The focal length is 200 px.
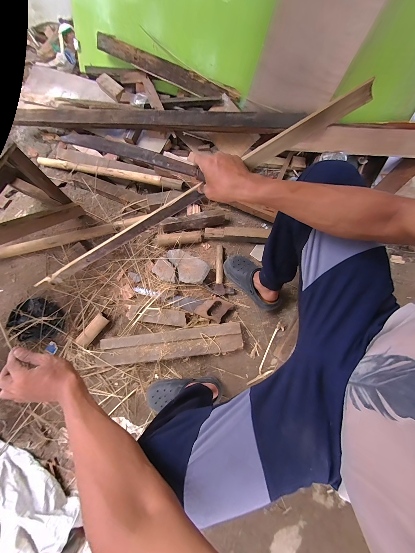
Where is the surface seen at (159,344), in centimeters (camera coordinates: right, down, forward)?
(-18.2, 25.8, 76.9)

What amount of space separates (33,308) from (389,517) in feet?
3.412

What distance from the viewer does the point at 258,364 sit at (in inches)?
30.98

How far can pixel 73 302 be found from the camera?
0.854m

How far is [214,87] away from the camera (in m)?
0.881

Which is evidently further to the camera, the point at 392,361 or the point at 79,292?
the point at 79,292

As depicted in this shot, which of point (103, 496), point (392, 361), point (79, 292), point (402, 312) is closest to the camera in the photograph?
point (103, 496)

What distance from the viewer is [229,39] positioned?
0.849 metres

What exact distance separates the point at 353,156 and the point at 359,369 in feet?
2.992

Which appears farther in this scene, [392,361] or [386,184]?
[386,184]

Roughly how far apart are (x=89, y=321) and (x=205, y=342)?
1.581ft

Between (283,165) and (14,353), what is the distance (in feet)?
3.736

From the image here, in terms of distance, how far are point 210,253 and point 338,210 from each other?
0.607m

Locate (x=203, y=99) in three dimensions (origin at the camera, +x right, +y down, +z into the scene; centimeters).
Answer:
(-1.8, -80.1, 91.4)

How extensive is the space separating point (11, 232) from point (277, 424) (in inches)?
36.59

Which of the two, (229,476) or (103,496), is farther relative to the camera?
(229,476)

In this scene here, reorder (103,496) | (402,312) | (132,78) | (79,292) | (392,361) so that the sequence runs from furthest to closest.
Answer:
(132,78) > (79,292) > (402,312) > (392,361) > (103,496)

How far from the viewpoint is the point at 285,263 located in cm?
60.0

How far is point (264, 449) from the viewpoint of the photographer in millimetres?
325

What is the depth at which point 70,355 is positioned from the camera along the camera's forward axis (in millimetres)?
806

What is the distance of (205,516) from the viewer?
275 millimetres

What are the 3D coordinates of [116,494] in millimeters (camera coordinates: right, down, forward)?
(-102, 243, 226)

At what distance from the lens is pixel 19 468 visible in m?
0.692
